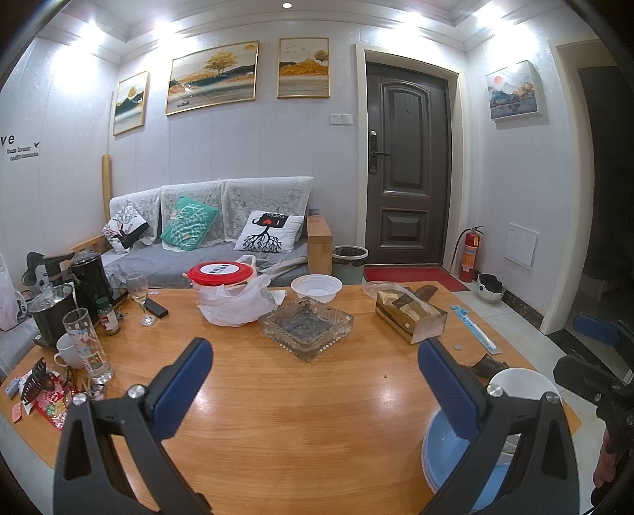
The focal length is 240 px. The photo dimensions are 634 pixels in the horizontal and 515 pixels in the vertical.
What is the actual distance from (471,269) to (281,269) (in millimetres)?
1687

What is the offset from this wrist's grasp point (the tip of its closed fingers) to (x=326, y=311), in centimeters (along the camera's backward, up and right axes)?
(-41.8, -6.5, 2.4)

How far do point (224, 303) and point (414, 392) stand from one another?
1.370 ft

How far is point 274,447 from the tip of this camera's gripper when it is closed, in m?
0.250

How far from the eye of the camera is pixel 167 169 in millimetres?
1614

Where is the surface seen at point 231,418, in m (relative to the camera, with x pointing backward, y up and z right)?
(-0.299, -0.226, -0.128)

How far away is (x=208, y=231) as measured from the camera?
5.361 feet

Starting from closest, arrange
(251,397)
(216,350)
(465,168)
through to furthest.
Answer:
(251,397) < (216,350) < (465,168)

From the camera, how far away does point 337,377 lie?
0.396m

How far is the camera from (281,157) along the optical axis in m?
1.676

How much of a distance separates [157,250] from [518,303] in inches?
106.95

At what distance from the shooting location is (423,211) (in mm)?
2091

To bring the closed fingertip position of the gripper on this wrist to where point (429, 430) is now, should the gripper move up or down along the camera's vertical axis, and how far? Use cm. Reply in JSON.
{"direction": "down", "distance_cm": 16.7}

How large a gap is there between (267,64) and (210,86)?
48.1 cm

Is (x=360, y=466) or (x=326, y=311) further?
(x=326, y=311)

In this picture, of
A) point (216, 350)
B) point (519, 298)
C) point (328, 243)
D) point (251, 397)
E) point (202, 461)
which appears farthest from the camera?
point (519, 298)

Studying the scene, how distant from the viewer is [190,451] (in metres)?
0.229

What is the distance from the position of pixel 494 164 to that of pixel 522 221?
21.61 inches

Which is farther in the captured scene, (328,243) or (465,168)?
(465,168)

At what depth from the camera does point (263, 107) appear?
5.008 feet

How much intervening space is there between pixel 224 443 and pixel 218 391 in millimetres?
108

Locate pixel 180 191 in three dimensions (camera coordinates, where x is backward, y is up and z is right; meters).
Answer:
(-1.590, 0.585, -1.039)

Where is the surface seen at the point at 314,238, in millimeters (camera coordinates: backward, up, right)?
(-1154, 143, -12)

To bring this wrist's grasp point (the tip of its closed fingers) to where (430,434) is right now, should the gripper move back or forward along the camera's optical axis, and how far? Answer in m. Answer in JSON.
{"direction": "forward", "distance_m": 0.094}

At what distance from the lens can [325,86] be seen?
58.15 inches

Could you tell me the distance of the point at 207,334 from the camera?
50.3 centimetres

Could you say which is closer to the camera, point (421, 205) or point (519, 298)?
point (519, 298)
